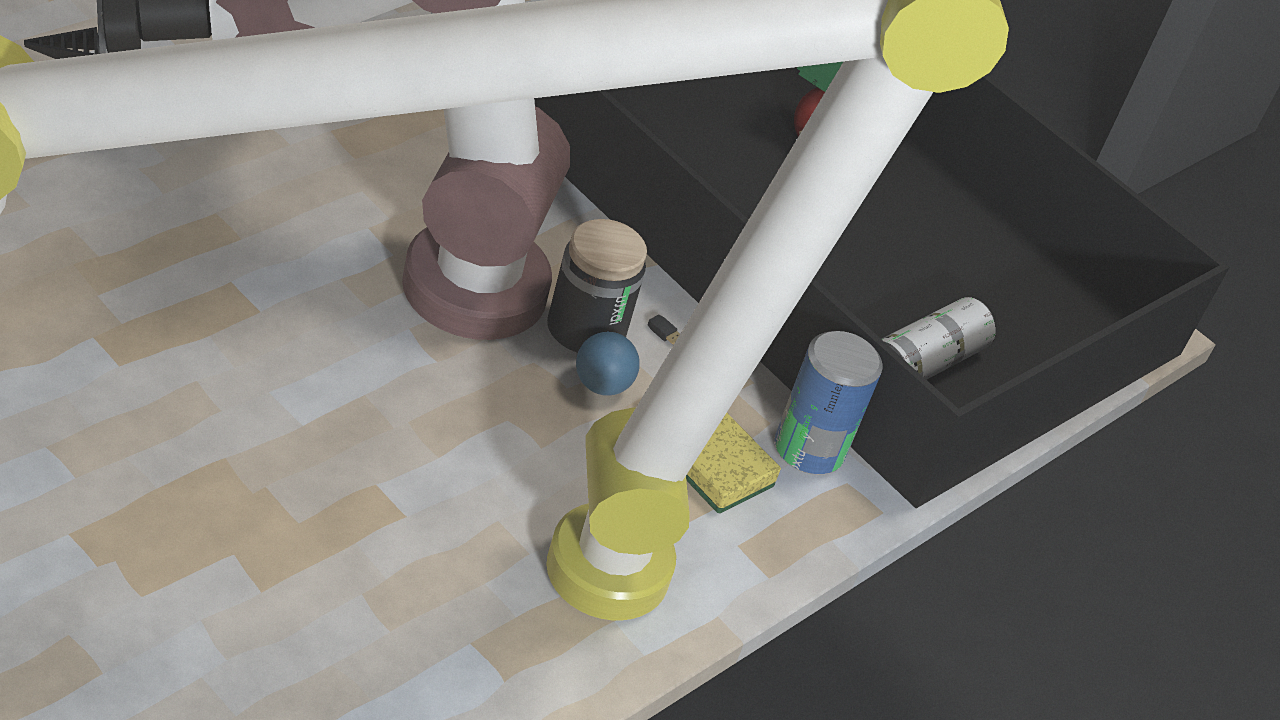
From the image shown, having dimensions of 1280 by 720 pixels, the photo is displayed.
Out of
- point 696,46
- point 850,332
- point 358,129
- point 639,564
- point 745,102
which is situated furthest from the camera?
point 745,102

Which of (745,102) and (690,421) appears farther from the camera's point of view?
(745,102)

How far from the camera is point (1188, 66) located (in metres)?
3.100

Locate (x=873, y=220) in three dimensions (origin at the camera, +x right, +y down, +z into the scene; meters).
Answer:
(0.238, -0.142, 2.080)

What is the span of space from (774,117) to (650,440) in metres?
0.724

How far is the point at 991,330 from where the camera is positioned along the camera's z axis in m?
1.935

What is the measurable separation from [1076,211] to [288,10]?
816 mm

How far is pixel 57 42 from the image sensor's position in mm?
1798

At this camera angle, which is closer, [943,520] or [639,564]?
[639,564]

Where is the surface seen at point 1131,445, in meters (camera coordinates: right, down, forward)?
(0.697, 0.121, 2.888)

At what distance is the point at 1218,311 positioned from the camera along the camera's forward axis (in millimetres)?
3149

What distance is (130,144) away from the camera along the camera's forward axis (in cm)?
131.0

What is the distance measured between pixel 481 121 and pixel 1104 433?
146.0cm

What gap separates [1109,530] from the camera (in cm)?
275.7

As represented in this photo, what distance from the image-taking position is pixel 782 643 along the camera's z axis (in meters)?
2.497

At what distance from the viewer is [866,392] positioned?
68.55 inches

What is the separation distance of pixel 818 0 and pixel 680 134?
0.852m
